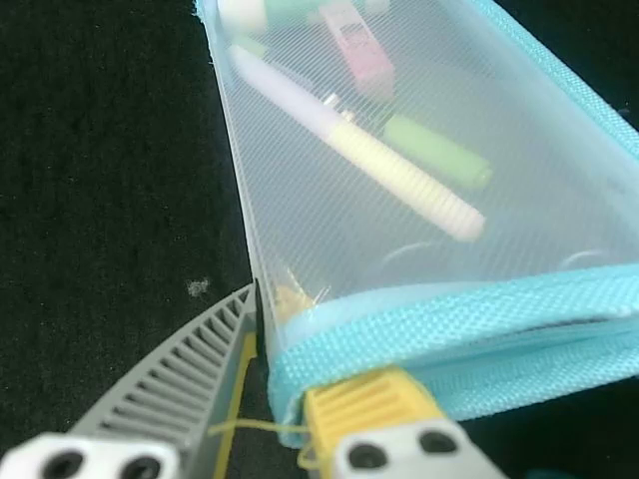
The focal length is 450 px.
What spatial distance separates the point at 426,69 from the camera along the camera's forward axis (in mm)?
205

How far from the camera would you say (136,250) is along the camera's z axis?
231mm

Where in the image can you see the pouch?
[420,231]

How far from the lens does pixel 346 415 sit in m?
0.085

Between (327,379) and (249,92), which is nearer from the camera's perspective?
(327,379)

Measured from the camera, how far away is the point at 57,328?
0.231 m

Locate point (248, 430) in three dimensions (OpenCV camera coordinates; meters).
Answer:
(-0.031, 0.099, 0.230)

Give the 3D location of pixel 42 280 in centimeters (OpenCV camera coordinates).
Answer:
(-13.5, 2.4, 23.1)

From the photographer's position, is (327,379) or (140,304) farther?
(140,304)

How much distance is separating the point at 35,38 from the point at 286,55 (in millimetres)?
135

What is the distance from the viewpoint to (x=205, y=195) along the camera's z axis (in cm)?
23.2

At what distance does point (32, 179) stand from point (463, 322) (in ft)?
0.739

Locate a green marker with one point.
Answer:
(439, 155)

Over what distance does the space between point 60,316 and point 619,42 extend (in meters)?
0.319

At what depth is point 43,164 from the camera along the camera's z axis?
233mm

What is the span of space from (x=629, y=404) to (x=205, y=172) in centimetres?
23.8

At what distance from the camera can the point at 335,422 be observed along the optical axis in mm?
84

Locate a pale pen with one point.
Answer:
(369, 159)

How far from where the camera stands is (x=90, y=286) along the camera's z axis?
9.09 inches
